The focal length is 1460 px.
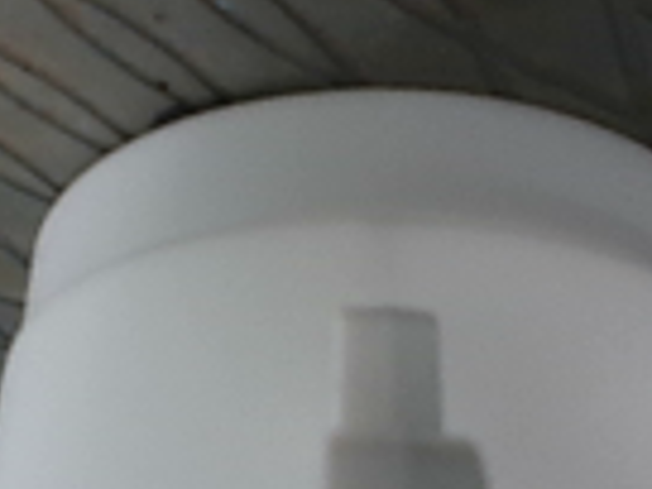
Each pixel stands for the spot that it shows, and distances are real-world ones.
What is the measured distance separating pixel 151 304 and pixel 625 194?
3.7 centimetres

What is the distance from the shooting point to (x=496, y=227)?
0.106 metres

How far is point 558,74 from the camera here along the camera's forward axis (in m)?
0.109

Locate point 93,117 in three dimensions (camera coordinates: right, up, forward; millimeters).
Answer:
(-18, 10, 115)

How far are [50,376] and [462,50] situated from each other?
39 millimetres

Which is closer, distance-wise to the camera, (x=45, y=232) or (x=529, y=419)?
(x=529, y=419)

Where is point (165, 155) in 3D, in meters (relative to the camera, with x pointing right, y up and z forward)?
(-0.013, 0.007, 0.114)

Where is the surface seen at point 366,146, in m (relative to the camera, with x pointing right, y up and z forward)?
(0.003, 0.007, 0.109)

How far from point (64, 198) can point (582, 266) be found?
0.044m

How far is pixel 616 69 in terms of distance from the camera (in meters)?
0.109

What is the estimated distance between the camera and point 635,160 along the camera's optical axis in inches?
4.56

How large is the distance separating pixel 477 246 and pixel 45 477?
1.39 inches

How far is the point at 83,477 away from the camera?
4.03 inches

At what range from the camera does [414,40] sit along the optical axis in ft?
0.349

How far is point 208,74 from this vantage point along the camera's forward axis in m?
0.110

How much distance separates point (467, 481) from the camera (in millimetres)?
66

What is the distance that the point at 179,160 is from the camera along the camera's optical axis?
0.372 ft

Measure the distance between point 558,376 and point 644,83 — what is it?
2.3 cm
